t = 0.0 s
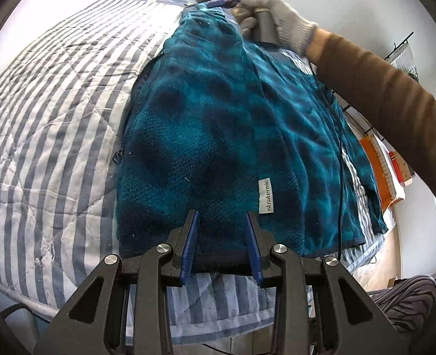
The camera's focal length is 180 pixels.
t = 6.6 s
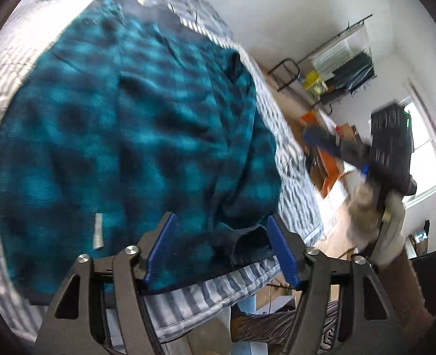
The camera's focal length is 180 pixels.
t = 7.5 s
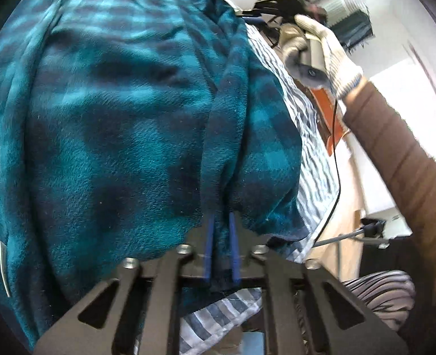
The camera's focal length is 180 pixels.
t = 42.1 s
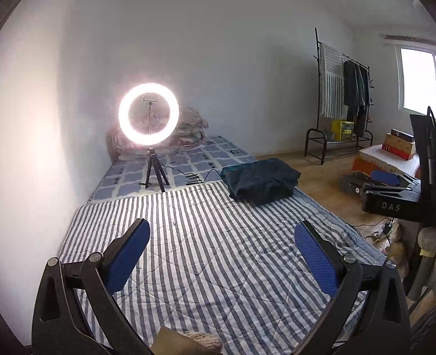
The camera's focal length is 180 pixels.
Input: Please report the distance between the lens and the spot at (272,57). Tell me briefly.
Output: Looks like 68.3 in.
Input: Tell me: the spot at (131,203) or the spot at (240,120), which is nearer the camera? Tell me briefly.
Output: It's the spot at (131,203).
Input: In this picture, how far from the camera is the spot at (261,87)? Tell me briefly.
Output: Looks like 73.8 in.
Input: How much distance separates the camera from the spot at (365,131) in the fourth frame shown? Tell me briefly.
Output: 87.3 in, roughly.
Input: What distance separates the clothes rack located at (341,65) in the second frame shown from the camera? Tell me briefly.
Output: Roughly 61.3 in from the viewpoint.
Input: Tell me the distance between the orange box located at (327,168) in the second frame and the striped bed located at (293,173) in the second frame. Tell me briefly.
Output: Close to 55.4 in.
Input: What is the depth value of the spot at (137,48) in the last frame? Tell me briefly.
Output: Close to 50.4 in.
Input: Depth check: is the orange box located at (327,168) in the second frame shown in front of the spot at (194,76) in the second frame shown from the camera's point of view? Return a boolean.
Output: False
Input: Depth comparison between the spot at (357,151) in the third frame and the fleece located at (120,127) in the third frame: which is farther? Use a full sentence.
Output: The spot at (357,151) in the third frame is the farther one.
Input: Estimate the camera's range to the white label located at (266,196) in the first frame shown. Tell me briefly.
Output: The depth is 6.1 in.
